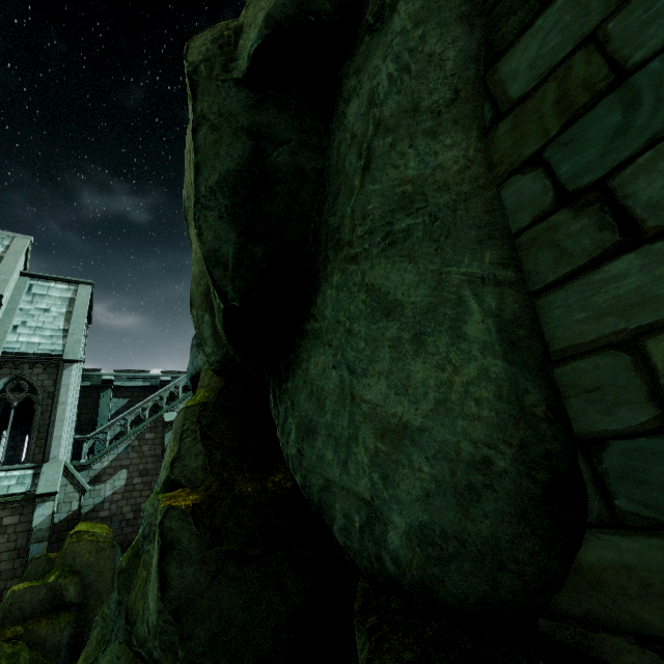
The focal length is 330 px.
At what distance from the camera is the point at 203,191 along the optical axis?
386 cm

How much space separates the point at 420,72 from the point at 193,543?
18.7 feet

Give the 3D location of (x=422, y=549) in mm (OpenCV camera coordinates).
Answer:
(622, 1490, 2275)

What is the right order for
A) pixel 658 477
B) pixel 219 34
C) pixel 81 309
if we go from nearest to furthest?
pixel 658 477 < pixel 219 34 < pixel 81 309

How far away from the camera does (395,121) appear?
2955 mm

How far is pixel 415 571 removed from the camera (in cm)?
231

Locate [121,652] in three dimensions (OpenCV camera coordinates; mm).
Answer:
(-3132, 4771, 4949)

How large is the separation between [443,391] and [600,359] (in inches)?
35.1

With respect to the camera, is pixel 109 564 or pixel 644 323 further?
pixel 109 564

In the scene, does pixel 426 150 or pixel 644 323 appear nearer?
pixel 644 323

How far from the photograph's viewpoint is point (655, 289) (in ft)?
5.36

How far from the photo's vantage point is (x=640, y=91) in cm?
176

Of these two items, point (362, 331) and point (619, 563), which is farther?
point (362, 331)

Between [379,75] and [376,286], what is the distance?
6.72ft

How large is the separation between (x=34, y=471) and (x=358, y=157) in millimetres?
20226

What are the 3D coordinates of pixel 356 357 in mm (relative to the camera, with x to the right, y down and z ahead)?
(214, 223, 2916)

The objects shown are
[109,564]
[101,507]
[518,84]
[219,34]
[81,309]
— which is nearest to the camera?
[518,84]

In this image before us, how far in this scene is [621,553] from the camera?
1.64 m

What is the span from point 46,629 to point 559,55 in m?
17.9

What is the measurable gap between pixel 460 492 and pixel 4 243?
27606mm

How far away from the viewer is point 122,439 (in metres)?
18.3

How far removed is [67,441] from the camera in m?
16.6

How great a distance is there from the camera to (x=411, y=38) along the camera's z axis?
2.93 metres
